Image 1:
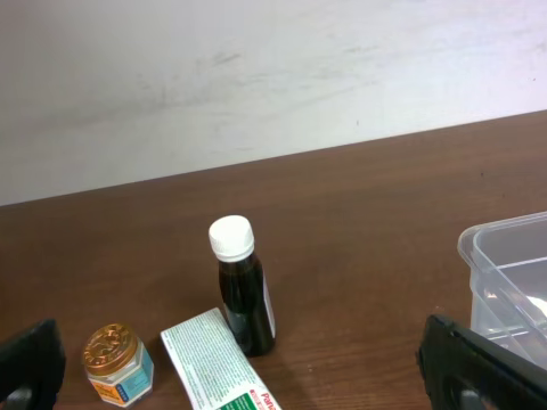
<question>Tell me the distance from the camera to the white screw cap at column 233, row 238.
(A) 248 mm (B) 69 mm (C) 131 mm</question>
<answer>A</answer>
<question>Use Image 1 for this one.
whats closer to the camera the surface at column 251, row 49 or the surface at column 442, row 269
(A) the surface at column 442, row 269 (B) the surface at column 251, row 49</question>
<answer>A</answer>
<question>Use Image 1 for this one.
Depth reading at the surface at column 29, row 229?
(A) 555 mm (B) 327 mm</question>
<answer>A</answer>
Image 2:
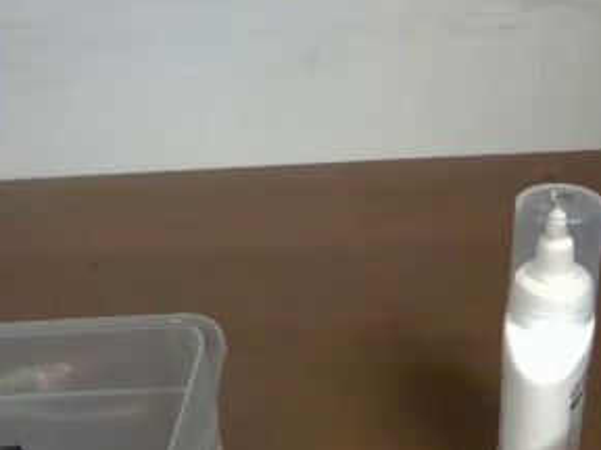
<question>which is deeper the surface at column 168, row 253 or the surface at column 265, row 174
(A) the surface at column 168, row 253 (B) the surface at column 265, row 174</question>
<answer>B</answer>
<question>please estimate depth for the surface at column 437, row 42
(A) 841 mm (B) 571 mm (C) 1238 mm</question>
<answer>B</answer>
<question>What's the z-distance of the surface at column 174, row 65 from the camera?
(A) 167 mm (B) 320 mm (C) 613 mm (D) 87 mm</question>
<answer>C</answer>
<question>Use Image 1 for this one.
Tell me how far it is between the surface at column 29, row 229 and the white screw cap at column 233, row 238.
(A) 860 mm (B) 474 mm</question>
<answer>B</answer>
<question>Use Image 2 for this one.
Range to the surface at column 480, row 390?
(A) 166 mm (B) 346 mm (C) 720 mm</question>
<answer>B</answer>
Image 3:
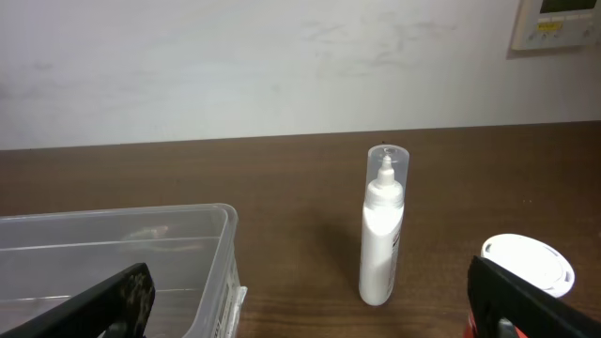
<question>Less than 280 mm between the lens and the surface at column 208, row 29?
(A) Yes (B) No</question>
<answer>B</answer>
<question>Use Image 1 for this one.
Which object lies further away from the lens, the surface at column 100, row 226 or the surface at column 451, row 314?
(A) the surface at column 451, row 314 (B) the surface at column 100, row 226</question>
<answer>B</answer>
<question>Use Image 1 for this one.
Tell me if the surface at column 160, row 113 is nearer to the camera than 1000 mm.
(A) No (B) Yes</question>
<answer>B</answer>
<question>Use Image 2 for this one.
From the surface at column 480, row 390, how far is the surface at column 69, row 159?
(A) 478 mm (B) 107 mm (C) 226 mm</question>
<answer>A</answer>
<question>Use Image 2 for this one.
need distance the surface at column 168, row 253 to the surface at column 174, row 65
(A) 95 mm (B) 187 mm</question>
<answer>B</answer>
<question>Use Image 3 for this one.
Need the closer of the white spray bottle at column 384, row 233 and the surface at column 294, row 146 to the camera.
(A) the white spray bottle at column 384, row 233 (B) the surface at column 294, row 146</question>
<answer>A</answer>
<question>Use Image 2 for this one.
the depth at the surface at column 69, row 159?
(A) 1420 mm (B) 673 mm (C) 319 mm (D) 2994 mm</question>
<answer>B</answer>
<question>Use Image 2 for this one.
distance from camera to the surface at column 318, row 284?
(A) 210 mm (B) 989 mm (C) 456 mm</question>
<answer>C</answer>
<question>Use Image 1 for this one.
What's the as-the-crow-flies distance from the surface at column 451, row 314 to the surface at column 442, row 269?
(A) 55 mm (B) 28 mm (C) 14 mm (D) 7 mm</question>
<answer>A</answer>
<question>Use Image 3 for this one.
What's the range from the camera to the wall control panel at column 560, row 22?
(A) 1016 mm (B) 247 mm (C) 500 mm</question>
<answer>C</answer>
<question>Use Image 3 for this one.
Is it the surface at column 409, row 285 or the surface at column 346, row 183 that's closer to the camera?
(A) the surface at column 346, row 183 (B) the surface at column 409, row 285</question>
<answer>B</answer>
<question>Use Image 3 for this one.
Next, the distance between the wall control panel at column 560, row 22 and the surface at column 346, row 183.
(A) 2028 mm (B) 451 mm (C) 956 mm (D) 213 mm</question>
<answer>B</answer>
